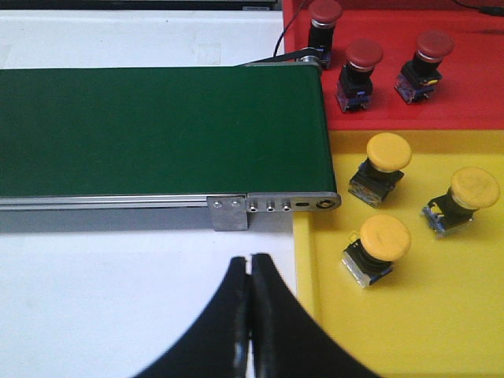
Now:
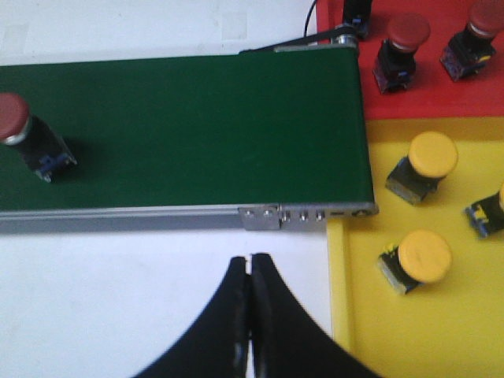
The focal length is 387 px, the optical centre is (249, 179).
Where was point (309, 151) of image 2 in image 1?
[276, 147]
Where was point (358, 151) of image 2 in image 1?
[322, 148]
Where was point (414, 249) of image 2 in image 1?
[375, 230]
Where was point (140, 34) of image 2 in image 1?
[120, 57]
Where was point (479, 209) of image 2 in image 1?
[434, 205]
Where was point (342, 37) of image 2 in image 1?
[306, 57]
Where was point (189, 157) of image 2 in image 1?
[161, 151]
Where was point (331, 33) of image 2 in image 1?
[296, 54]
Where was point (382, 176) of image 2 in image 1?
[345, 181]
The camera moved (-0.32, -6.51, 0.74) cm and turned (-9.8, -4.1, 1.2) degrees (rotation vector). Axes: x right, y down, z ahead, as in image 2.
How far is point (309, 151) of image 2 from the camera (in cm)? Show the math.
Match in image 1: (276, 147)
Lens distortion: small
Without the rotation = (276, 147) rotated by (9.8, 4.1, -1.2) degrees = (304, 77)
Shift in y = 77 − 151 = -74 px
Pixels from centre = 77 − 179 = -102 px
Depth = (focal length × move down − pixels from centre × move ahead) ÷ shift = (387 × (-6.51) − (-102) × 0.74) ÷ (-74) = (-2519.37 − (-75.48)) ÷ (-74) = -2443.89 ÷ (-74) = 33.0 cm
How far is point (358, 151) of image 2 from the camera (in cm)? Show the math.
Match in image 1: (322, 148)
Lens distortion: small
Without the rotation = (322, 148) rotated by (9.8, 4.1, -1.2) degrees = (352, 77)
Shift in y = 77 − 151 = -74 px
Pixels from centre = 77 − 179 = -102 px
Depth = (focal length × move down − pixels from centre × move ahead) ÷ shift = (387 × (-6.51) − (-102) × 0.74) ÷ (-74) = (-2519.37 − (-75.48)) ÷ (-74) = -2443.89 ÷ (-74) = 33.0 cm
